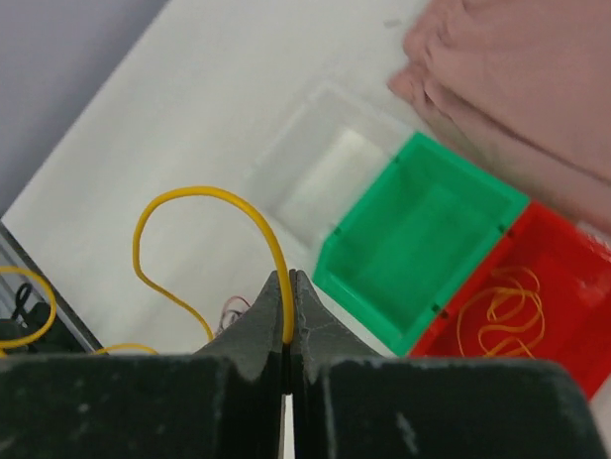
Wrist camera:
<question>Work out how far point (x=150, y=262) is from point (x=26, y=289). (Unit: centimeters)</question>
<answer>About 21.2 cm apart.</answer>
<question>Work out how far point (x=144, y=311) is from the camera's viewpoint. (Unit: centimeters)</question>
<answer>The depth is 54.2 cm.</answer>
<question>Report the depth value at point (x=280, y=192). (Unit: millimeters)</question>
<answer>Depth: 517 mm.</answer>
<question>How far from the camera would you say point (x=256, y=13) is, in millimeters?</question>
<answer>Around 613 mm.</answer>
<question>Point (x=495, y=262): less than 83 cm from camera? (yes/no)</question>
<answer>Yes</answer>
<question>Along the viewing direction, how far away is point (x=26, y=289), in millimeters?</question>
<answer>Around 607 mm.</answer>
